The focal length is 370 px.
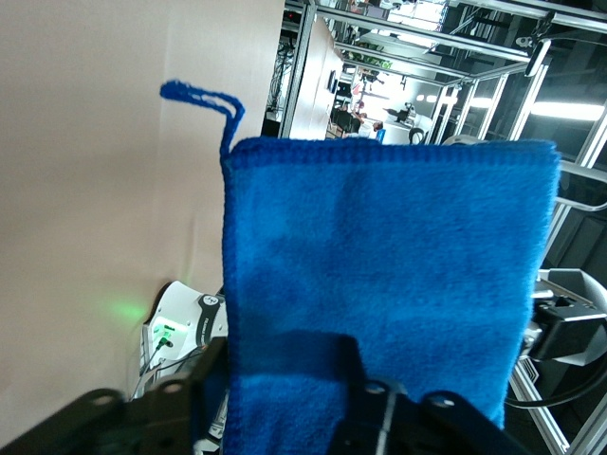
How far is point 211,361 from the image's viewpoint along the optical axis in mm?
137

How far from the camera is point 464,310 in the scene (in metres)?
0.147

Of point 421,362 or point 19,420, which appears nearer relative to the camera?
point 421,362

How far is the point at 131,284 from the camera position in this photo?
754 mm

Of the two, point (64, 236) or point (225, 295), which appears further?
point (64, 236)

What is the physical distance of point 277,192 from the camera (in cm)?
13.3

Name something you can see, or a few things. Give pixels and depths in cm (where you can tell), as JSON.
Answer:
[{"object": "corner thread", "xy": [204, 100]}, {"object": "towel", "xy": [388, 266], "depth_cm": 14.1}]

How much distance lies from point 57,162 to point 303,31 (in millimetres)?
1651

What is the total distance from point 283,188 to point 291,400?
8.3 centimetres

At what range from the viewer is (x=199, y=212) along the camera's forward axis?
103.9cm

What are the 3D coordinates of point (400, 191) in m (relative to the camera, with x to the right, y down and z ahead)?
(0.035, -0.015, 0.137)

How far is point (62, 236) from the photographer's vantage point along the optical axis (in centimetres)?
52.0

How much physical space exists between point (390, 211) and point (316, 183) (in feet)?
0.098

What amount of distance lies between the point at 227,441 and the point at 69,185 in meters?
0.496

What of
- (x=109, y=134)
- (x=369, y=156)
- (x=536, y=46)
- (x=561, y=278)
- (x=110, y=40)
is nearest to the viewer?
(x=369, y=156)

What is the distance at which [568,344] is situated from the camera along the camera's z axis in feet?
0.751

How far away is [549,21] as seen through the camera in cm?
110.2

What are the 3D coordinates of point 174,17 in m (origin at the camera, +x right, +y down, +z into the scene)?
(-0.238, -0.387, 0.658)
